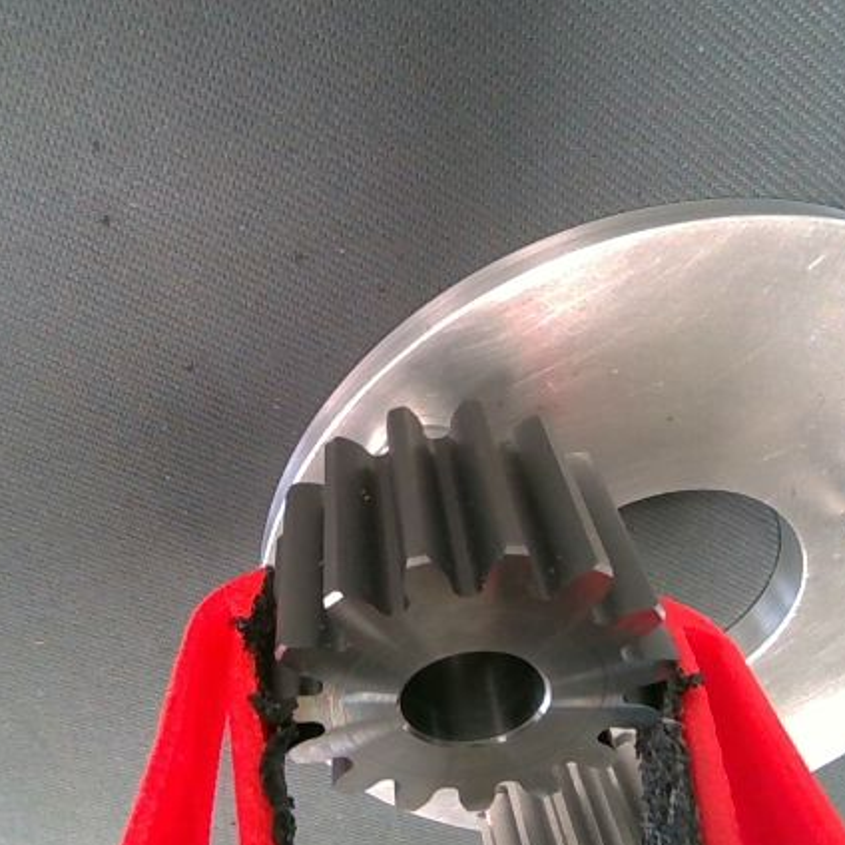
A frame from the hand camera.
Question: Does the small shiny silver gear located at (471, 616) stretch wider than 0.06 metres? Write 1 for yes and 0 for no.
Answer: 0

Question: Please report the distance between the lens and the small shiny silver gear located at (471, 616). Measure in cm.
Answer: 7.1 centimetres, roughly.

